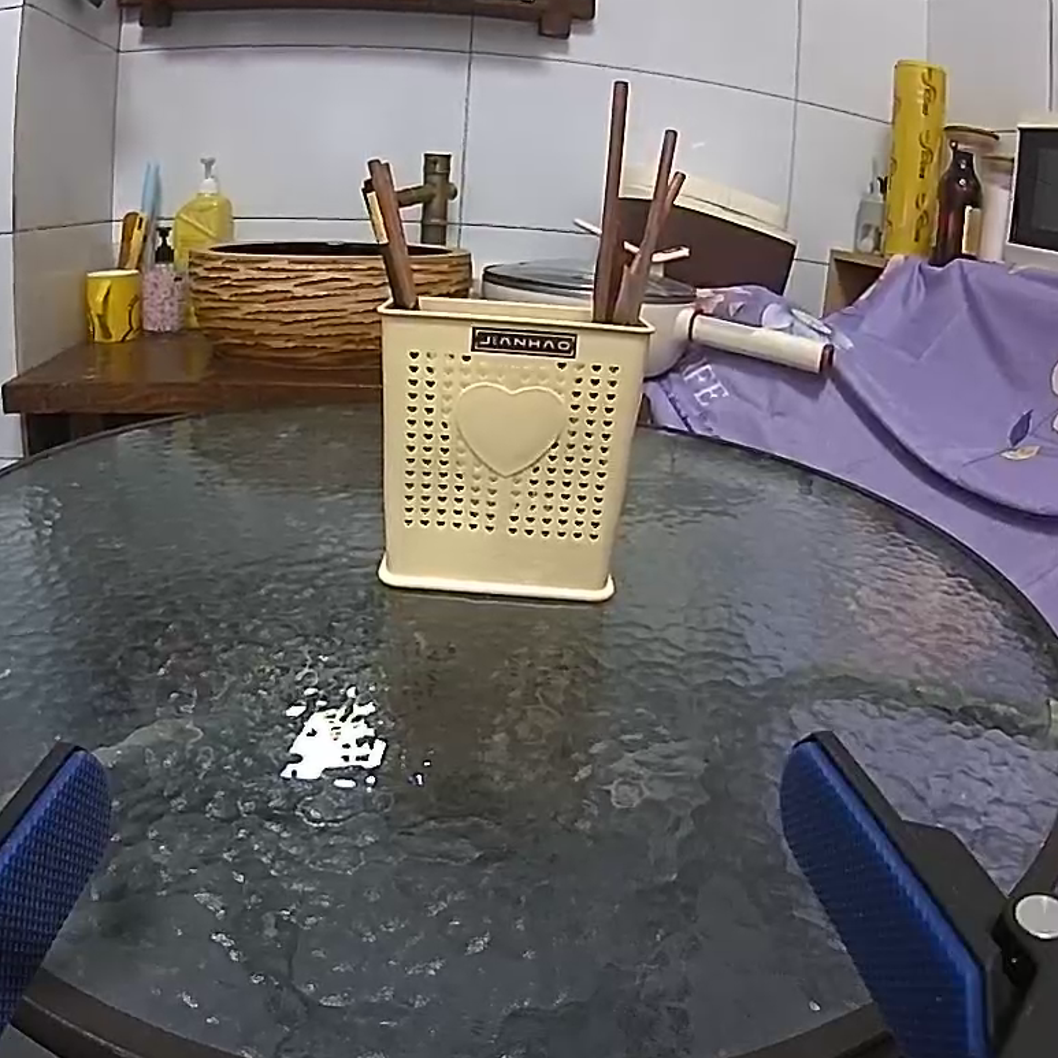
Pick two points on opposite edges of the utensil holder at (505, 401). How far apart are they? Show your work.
Physical size ≈ 13.0 cm
Edge pixels: (383, 438), (629, 457)
Size in the image = √((629 - 383)² + (457 - 438)²) = 247 px
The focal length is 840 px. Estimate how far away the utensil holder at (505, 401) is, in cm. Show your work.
Depth = focal length × physical size / size in the image = 840 × 13.0 / 247 = 44.2 cm
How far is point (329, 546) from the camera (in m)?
0.522
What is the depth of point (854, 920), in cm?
8.4
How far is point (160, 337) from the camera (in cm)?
121.0
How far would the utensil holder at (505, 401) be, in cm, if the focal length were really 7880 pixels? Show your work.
Depth = focal length × physical size / size in the image = 7880 × 13.0 / 247 = 414.7 cm
